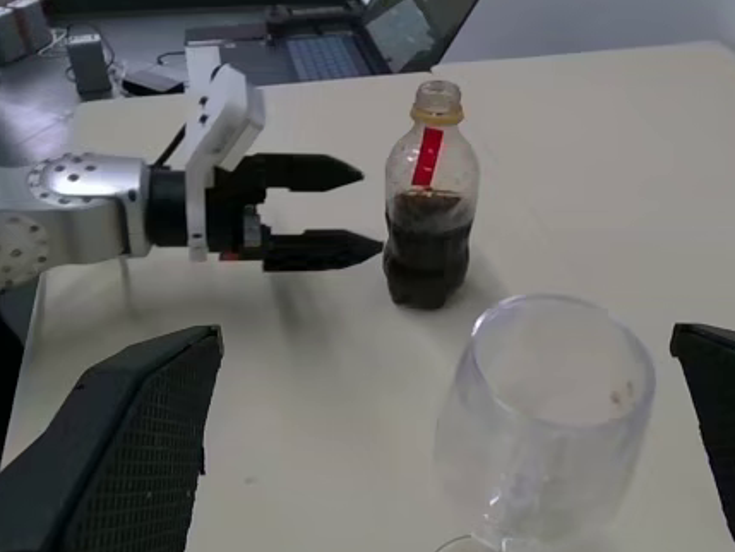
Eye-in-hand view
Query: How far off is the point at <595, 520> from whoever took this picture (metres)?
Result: 0.215 metres.
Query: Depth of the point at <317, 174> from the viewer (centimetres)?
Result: 43.8 centimetres.
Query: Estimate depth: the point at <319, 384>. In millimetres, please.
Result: 425 millimetres.
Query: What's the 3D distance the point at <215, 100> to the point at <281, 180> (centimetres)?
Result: 7.1 centimetres.
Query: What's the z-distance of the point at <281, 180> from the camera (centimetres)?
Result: 42.4 centimetres.
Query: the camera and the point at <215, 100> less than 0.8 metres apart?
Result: Yes.
